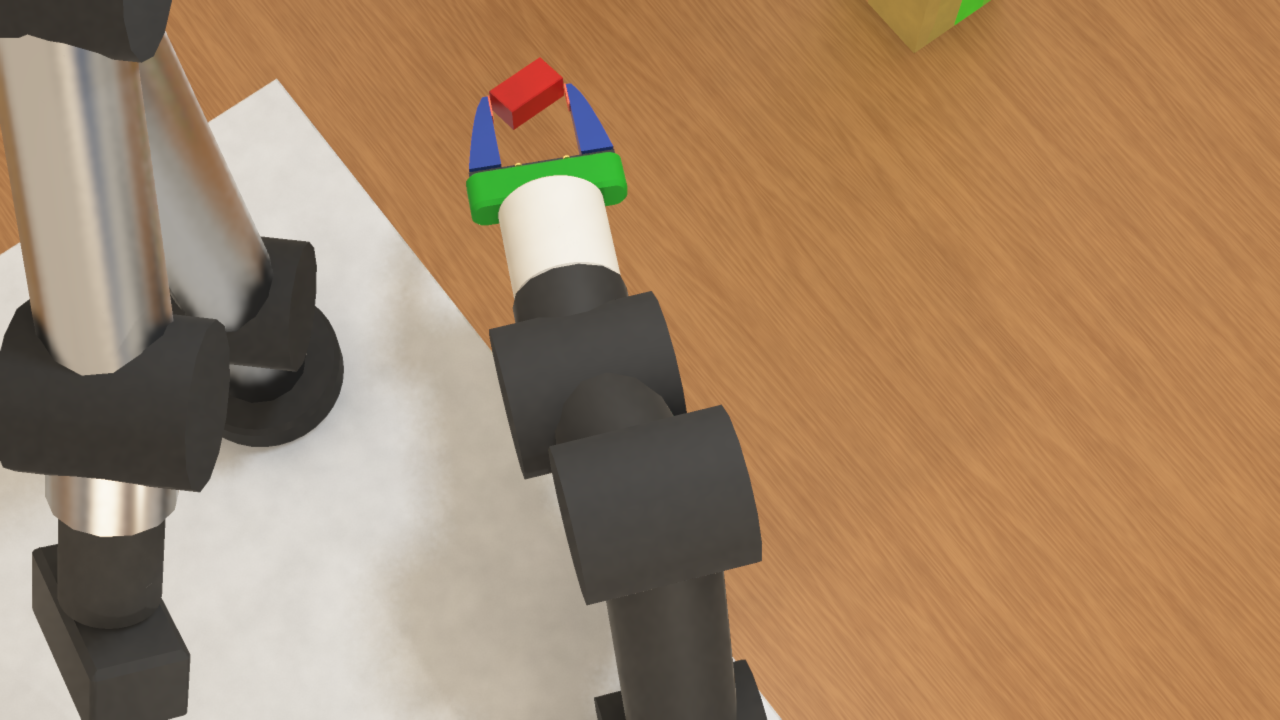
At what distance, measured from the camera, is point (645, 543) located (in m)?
1.239

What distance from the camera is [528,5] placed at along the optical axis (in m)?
2.746

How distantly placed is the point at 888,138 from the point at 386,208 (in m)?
0.645

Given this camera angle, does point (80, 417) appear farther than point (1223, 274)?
No

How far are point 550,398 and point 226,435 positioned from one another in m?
0.413

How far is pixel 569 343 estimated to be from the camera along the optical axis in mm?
1328

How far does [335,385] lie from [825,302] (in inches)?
42.31

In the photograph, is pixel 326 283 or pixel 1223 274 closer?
pixel 326 283

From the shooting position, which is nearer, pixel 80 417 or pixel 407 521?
pixel 80 417

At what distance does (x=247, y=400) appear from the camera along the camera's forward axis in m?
1.620

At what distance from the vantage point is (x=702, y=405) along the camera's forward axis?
254.9 centimetres

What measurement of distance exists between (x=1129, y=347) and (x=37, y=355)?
68.82 inches

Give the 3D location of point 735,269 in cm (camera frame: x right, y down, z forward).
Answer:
(11.9, -11.3, 261.5)

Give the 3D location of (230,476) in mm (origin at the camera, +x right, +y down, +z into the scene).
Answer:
(-320, 91, 1638)

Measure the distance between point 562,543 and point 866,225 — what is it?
1.118m

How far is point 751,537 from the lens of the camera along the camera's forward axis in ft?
4.111

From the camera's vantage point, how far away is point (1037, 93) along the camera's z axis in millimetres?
2709

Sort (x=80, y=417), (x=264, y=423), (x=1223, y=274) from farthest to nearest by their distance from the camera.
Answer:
(x=1223, y=274)
(x=264, y=423)
(x=80, y=417)

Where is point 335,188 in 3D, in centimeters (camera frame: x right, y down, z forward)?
(-25.1, -14.1, 172.8)

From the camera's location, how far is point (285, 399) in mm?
1624

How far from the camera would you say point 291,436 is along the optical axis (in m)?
1.635

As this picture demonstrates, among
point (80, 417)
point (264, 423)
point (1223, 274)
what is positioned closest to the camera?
point (80, 417)

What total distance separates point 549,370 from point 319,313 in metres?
0.387
